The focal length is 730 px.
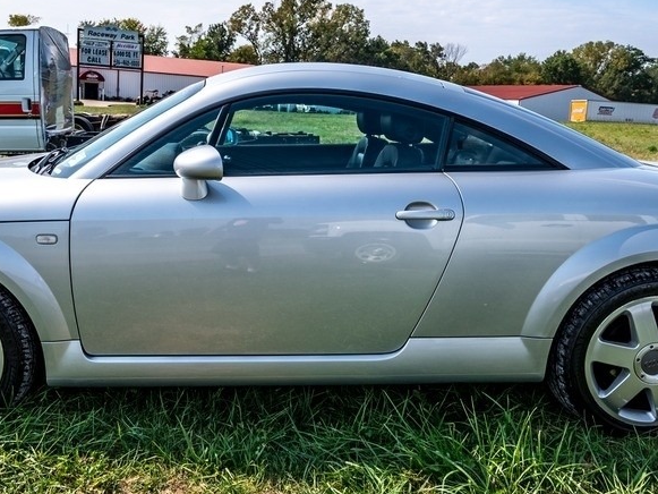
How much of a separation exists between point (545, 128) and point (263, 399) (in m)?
1.59

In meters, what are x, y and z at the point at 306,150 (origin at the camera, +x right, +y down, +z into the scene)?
(-0.09, -0.40, 2.99)

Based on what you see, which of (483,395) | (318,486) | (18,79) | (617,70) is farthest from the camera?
(617,70)

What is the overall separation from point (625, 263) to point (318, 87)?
52.8 inches

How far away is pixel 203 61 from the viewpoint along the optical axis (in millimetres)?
48224

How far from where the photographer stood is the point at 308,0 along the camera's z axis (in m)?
41.7

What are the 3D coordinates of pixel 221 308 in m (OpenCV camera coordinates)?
(-0.40, 0.23, 2.67)

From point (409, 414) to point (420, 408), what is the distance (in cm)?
5

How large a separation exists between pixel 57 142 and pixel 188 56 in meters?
44.6

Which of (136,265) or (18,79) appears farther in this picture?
(18,79)

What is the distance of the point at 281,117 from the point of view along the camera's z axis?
116 inches

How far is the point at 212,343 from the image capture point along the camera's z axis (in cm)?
272

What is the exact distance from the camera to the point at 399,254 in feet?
8.78

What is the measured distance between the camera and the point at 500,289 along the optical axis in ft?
9.08

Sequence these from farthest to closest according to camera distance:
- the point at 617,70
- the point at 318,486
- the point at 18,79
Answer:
1. the point at 617,70
2. the point at 18,79
3. the point at 318,486

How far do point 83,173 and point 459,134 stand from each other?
4.77 feet

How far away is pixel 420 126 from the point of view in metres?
2.87

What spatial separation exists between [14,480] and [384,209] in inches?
64.1

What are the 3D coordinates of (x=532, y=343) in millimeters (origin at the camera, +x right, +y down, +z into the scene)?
(781, 374, 2831)

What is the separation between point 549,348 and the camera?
2848mm

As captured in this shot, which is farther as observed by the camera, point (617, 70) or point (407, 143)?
point (617, 70)

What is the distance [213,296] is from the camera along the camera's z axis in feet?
8.71

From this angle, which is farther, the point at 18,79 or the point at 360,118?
the point at 18,79
